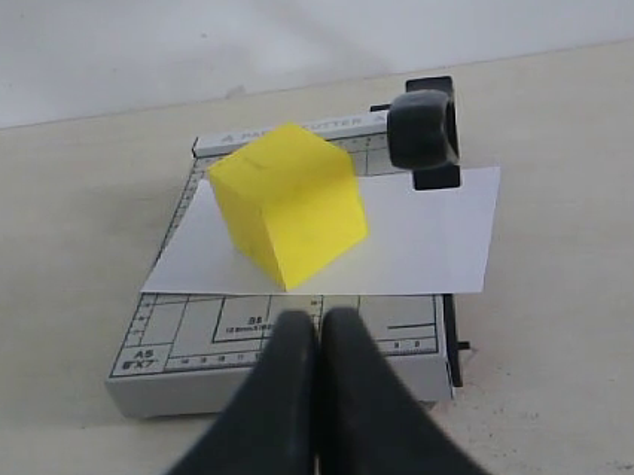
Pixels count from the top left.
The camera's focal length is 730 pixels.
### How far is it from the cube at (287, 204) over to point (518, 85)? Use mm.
~309 mm

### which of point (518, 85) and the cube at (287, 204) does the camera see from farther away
Point (518, 85) is deeper.

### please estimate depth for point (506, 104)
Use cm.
That's 58.8 cm.

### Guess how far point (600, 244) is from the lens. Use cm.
It's roughly 44.5 cm from the lens.

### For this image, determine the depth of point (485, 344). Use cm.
Approximately 40.8 cm.

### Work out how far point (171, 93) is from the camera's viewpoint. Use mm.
Depth: 711 mm.

